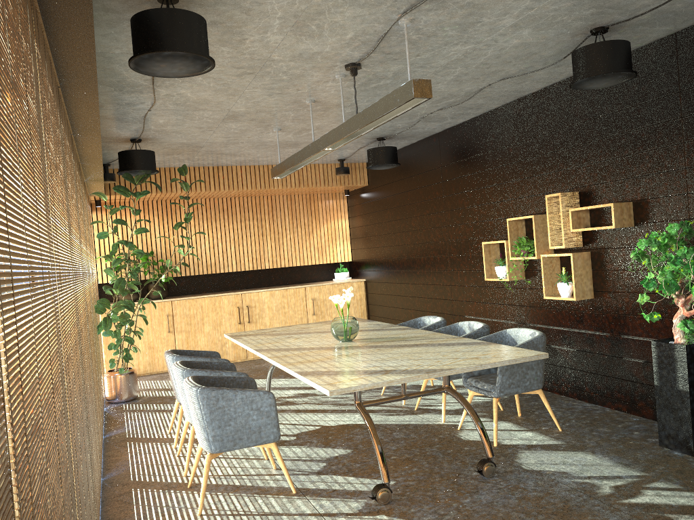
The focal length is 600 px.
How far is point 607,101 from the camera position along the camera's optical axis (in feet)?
19.4

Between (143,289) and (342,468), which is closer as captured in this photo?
(342,468)

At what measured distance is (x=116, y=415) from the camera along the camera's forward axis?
7666 mm

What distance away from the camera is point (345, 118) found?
24.6 feet

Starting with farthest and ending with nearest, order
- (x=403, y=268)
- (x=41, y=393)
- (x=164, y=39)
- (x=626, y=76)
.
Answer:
1. (x=403, y=268)
2. (x=626, y=76)
3. (x=164, y=39)
4. (x=41, y=393)

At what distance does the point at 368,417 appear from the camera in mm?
4637

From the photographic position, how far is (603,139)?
6.00m

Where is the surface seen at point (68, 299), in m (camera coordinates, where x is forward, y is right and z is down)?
(3.18, -1.47, 0.21)

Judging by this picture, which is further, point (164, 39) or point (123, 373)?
point (123, 373)

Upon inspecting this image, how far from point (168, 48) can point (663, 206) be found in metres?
4.41

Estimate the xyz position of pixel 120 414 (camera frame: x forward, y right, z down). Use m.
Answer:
(7.72, -2.90, 1.98)

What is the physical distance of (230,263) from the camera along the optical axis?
1152 centimetres

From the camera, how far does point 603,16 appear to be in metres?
4.66

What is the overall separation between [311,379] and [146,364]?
6.82 m

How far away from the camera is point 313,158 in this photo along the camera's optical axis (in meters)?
6.57

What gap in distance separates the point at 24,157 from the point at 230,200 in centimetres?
980

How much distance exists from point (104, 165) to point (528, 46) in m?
6.67

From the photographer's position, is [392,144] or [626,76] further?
[392,144]

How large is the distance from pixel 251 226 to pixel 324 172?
185cm

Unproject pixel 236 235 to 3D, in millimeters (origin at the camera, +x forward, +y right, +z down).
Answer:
(11571, -2120, -476)

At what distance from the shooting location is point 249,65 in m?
5.13

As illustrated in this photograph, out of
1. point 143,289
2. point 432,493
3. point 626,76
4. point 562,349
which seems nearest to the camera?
point 432,493

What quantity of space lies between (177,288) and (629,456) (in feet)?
28.1
